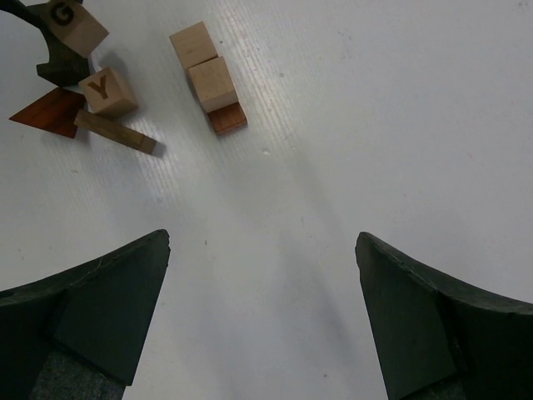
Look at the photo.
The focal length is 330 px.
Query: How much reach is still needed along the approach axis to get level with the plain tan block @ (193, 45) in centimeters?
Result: It's 17.3 centimetres.
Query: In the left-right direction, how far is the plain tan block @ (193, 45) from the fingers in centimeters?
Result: That's 5.8 centimetres to the left.
